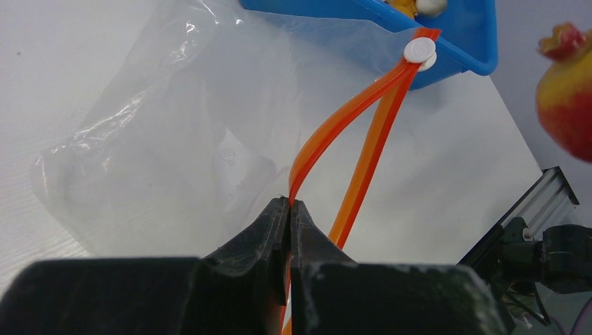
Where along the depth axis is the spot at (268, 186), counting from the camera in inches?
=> approx. 14.6 inches
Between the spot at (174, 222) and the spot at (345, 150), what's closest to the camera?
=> the spot at (174, 222)
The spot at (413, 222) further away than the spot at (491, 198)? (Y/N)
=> N
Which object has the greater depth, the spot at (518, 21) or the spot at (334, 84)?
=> the spot at (518, 21)
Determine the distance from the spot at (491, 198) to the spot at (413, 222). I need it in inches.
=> approx. 8.0 inches
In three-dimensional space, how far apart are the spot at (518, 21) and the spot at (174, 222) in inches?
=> approx. 28.5 inches
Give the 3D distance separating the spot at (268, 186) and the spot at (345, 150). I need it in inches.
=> approx. 5.1 inches
